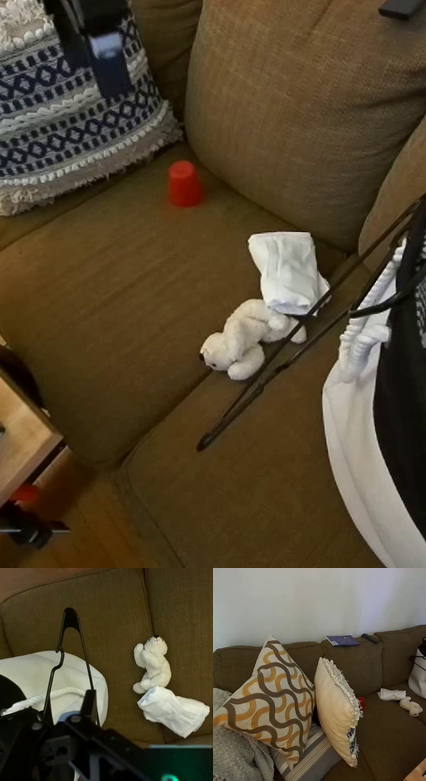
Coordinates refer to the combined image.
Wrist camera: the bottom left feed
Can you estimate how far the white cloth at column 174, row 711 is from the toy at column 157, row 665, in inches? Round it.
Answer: 6
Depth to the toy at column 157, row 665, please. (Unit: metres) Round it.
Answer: 0.64
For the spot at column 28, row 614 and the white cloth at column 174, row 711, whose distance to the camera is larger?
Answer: spot at column 28, row 614
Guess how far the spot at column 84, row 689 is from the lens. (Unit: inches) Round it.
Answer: 24
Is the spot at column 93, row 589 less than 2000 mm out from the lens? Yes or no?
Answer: Yes
